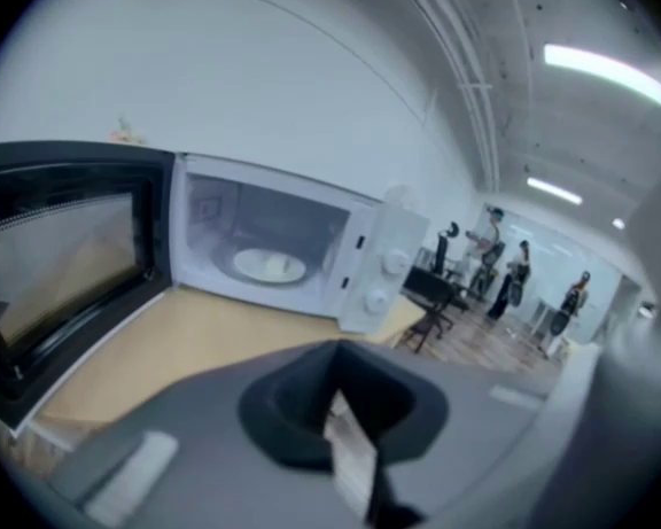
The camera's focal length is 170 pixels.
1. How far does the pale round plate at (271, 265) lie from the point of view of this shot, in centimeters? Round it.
around 34 cm
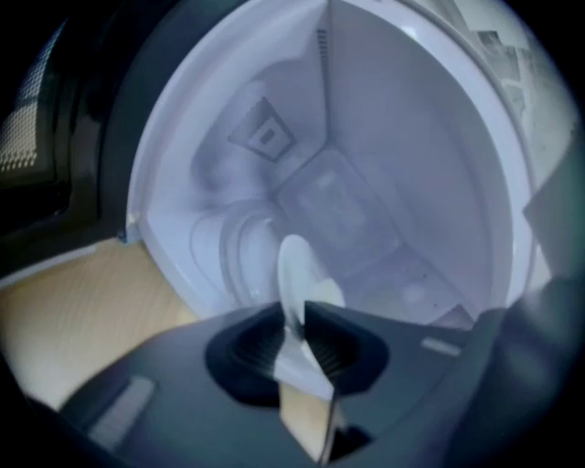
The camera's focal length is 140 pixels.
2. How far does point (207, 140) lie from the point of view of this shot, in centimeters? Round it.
around 7 cm
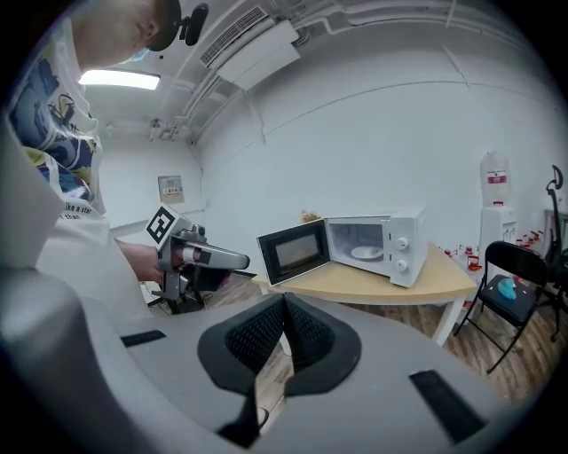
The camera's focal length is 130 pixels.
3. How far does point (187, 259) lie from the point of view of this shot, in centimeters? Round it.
around 18 cm
